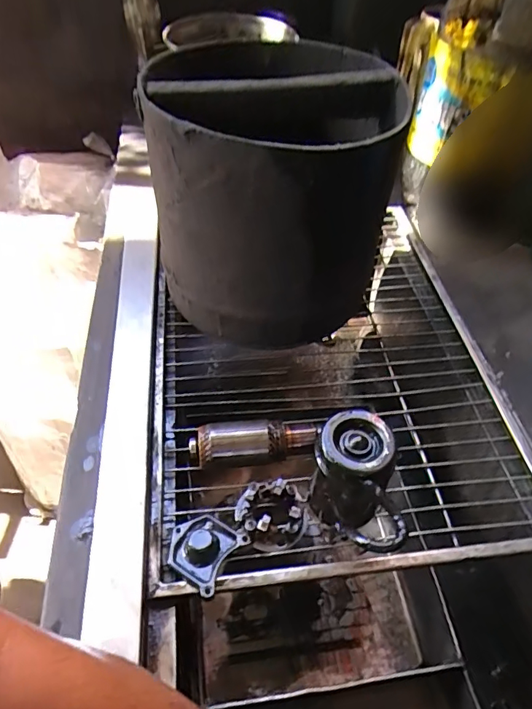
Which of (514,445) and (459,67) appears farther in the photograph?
(459,67)

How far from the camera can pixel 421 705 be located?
509 mm

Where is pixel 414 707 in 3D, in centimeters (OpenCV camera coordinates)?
(15.7, 37.2, 50.9)

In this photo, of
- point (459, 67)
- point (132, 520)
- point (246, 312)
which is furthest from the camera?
point (132, 520)

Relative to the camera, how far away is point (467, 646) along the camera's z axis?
0.60m

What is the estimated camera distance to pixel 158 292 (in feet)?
2.26

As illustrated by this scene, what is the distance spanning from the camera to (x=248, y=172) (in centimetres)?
41.9

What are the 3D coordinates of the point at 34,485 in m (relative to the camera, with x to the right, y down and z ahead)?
(-0.619, 0.349, 1.292)

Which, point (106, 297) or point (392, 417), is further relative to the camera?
point (106, 297)

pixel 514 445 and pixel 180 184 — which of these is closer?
pixel 180 184

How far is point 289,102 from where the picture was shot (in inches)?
20.67

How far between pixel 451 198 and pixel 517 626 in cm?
62.4

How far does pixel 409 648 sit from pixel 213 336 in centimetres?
45.5

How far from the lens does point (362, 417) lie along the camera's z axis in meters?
0.45

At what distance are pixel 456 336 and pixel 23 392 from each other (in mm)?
886

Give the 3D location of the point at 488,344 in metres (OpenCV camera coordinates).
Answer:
(0.300, -0.014, 0.652)

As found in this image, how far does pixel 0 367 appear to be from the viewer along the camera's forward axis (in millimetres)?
1096

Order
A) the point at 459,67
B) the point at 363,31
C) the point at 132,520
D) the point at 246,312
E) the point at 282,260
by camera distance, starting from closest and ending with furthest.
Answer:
the point at 282,260 → the point at 246,312 → the point at 459,67 → the point at 132,520 → the point at 363,31

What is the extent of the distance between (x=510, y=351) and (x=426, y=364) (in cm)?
11.8

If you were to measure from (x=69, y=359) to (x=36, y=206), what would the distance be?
0.45 m

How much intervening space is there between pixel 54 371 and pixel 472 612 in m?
0.81

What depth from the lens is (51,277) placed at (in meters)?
0.95

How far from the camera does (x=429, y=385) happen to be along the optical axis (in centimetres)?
61.9
